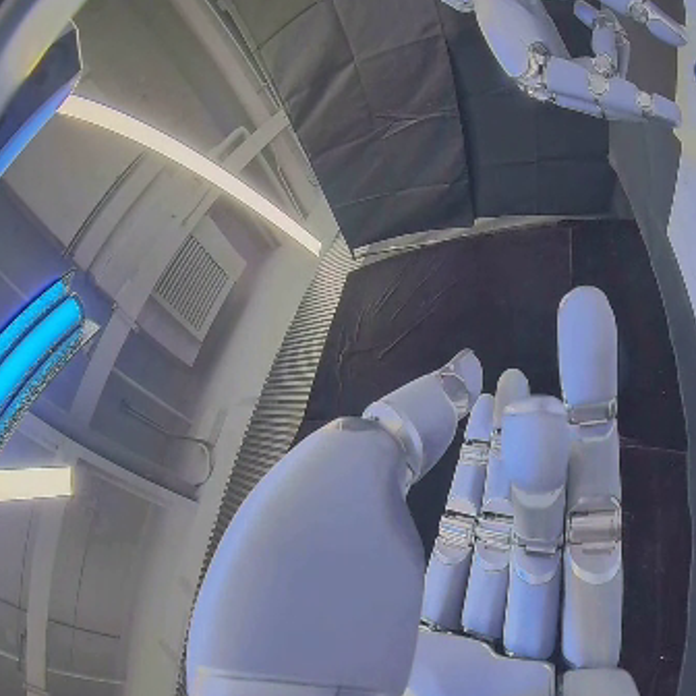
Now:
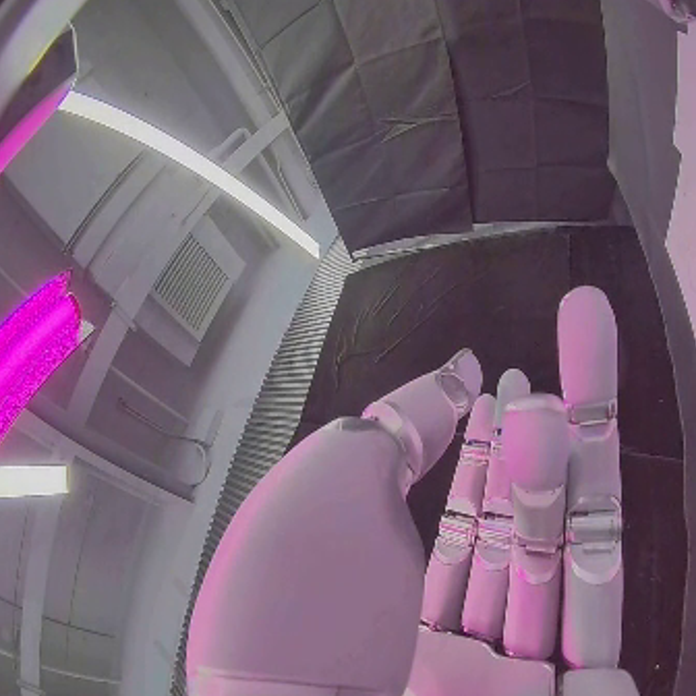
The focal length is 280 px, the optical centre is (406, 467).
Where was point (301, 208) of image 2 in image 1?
[301, 206]
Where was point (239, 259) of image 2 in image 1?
[240, 259]
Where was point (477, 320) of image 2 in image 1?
[479, 315]
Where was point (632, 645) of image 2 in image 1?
[637, 637]
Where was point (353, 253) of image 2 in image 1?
[354, 251]
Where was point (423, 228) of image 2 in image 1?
[424, 224]
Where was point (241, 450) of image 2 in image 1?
[243, 448]
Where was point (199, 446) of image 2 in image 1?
[203, 446]
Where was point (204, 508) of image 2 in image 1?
[208, 507]
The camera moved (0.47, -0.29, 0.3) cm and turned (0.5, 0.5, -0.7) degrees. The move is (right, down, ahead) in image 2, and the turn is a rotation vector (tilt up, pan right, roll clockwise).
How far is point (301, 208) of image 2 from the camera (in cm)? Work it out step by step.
Same point in image 1: (301, 206)
Lens distortion: too large to triangulate
Estimated depth ≈ 217.2 cm
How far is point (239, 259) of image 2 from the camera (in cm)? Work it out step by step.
Same point in image 1: (240, 259)
Lens distortion: too large to triangulate
Estimated depth ≈ 163.1 cm
